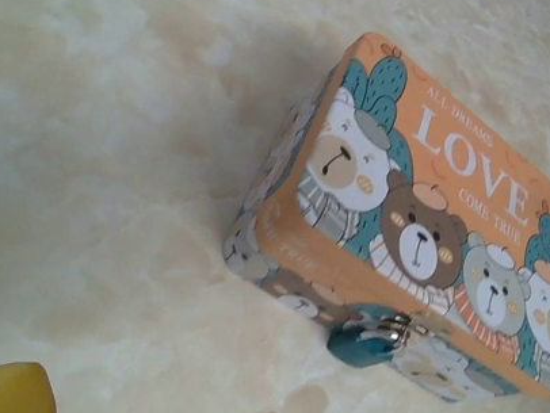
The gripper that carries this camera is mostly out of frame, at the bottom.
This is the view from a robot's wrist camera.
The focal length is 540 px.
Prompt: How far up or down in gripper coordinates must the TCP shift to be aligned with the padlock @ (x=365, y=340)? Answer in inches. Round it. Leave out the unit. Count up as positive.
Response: -4

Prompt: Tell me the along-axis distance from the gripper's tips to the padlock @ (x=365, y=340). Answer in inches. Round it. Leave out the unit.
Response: 5

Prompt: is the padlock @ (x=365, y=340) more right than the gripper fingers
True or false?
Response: True

